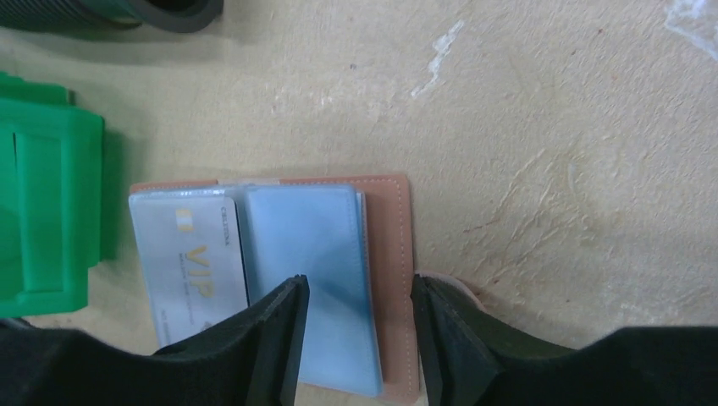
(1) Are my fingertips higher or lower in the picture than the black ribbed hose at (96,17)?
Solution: lower
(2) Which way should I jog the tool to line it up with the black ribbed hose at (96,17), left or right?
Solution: left
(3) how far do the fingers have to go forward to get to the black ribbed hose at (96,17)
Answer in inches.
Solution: 3 inches
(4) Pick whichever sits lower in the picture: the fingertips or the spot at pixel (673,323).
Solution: the spot at pixel (673,323)
